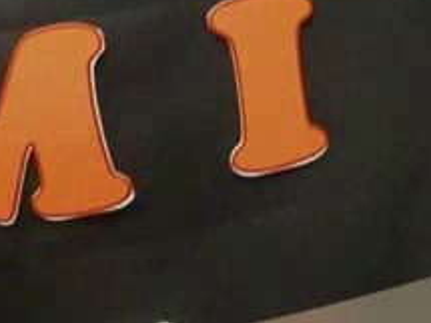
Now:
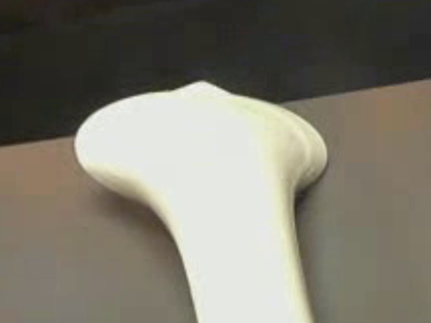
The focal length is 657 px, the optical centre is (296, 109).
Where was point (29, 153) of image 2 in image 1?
out of view
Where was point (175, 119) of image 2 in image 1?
out of view
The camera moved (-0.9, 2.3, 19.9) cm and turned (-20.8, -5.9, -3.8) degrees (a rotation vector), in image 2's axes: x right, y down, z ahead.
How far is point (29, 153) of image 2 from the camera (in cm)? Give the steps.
Same point in image 1: out of view, so can't triangulate
Depth ≈ 34.9 cm
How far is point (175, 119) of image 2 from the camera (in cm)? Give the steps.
Same point in image 1: out of view, so can't triangulate
Depth ≈ 27.4 cm
